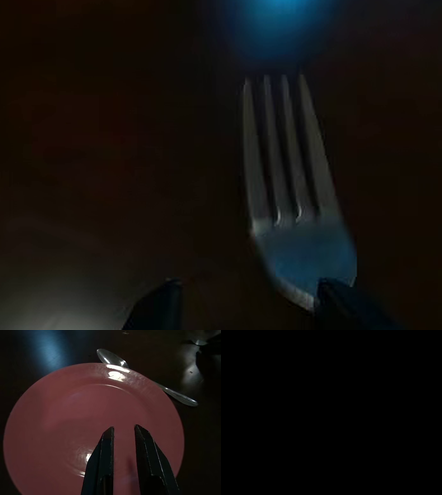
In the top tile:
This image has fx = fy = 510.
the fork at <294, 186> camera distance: 4.9 inches
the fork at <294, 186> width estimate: 0.9 inches
